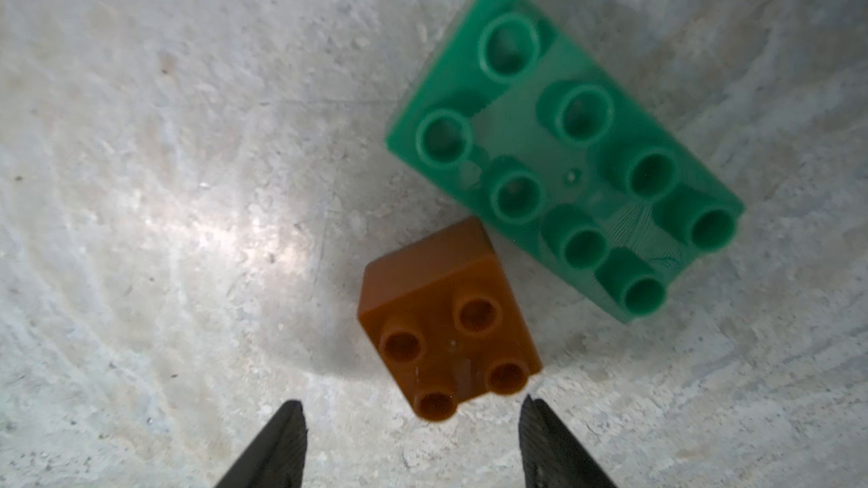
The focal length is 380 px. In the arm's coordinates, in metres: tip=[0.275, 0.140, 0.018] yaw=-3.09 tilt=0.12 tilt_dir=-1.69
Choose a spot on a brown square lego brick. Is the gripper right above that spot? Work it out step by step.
Brown square lego brick: pixel (441, 320)
Where the gripper would land: (402, 372)
Offset right in the picture ≈ 0.008 m
Offset up in the picture ≈ 0.034 m
Picture right, in the arm's axes = (cos(yaw), sin(yaw)) = (cos(-3.09), sin(-3.09)) = (-0.999, -0.052)
Picture up, in the arm's axes = (-sin(yaw), cos(yaw)) = (0.052, -0.999)
Move = offset right * picture right + offset up * picture up = 0.008 * (-0.999, -0.052) + 0.034 * (0.052, -0.999) = (-0.006, -0.034) m
Target = tip + move = (0.275, 0.140) + (-0.006, -0.034) = (0.269, 0.106) m
Distance to move = sqrt((-0.006)^2 + (-0.034)^2) = 0.035 m
Lined up (within 0.02 m)? 0.035 >= 0.02, so no
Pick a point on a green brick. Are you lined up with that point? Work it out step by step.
Green brick: pixel (519, 128)
Where the gripper would land: (402, 372)
Offset right in the picture ≈ 0.020 m
Offset up in the picture ≈ 0.070 m
Picture right, in the arm's axes = (cos(yaw), sin(yaw)) = (cos(-3.09), sin(-3.09)) = (-0.999, -0.052)
Picture up, in the arm's axes = (-sin(yaw), cos(yaw)) = (0.052, -0.999)
Move = offset right * picture right + offset up * picture up = 0.020 * (-0.999, -0.052) + 0.070 * (0.052, -0.999) = (-0.016, -0.071) m
Target = tip + move = (0.275, 0.140) + (-0.016, -0.071) = (0.259, 0.069) m
Distance to move = sqrt((-0.016)^2 + (-0.071)^2) = 0.073 m
Lined up (within 0.02 m)? 0.073 >= 0.02, so no
